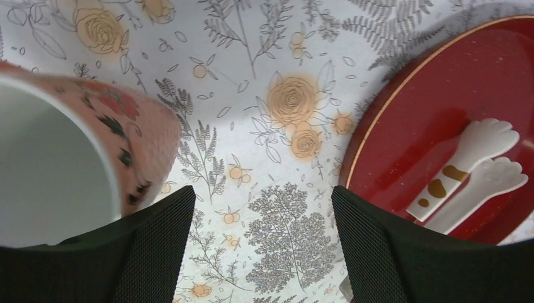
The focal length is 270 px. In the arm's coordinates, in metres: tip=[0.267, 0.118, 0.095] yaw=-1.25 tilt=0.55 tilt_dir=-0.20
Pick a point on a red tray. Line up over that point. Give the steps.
Red tray: pixel (466, 83)
Where the gripper would land: (235, 138)
Error right in the picture ≈ 0.227 m
Error up in the picture ≈ 0.037 m
Picture right, in the arm's axes = (cos(yaw), sin(yaw)) = (cos(-1.25), sin(-1.25)) = (0.315, -0.949)
Picture up, in the arm's axes = (-sin(yaw), cos(yaw)) = (0.949, 0.315)
Move = error right × picture right + error up × picture up = 0.227 × (0.315, -0.949) + 0.037 × (0.949, 0.315) = (0.107, -0.204) m
Goal = tip + move = (0.267, 0.118) + (0.107, -0.204) = (0.374, -0.086) m
Length of the move = √(0.107² + (-0.204)²) = 0.230 m
Lined up before moving (within 0.02 m)? 0.230 ≥ 0.02, so no
